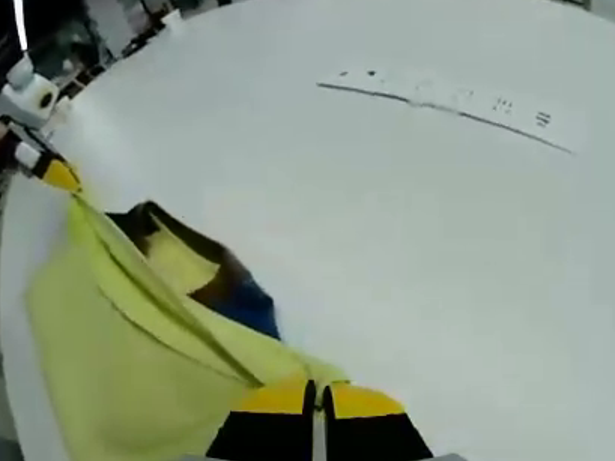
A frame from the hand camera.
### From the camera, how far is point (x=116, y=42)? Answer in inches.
I'd estimate 173.2 inches.

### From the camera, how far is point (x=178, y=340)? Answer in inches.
I'd estimate 7.5 inches.

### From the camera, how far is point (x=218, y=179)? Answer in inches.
I'd estimate 12.0 inches.

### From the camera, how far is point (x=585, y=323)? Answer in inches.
I'd estimate 5.0 inches.

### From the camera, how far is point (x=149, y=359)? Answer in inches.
I'd estimate 7.4 inches.

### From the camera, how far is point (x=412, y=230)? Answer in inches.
I'd estimate 8.0 inches.

